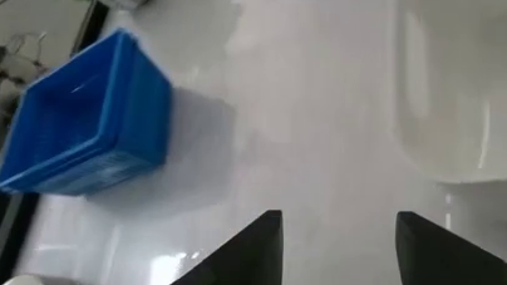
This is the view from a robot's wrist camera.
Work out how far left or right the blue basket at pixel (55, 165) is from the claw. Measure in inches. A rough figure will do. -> 8 inches left.
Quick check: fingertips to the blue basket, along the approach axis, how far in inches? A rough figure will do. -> 8 inches.
